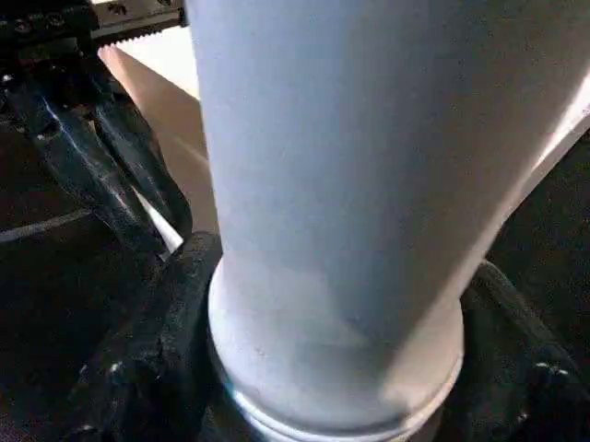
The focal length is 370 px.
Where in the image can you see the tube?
(341, 184)

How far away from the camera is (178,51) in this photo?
27.3 cm
